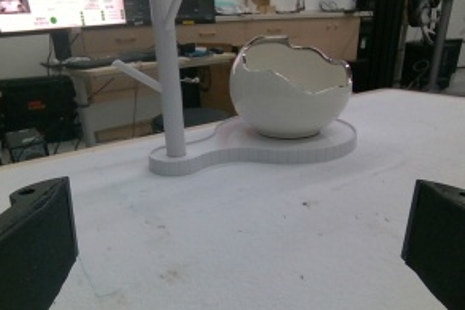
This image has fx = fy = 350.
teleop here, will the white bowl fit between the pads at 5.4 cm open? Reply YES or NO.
NO
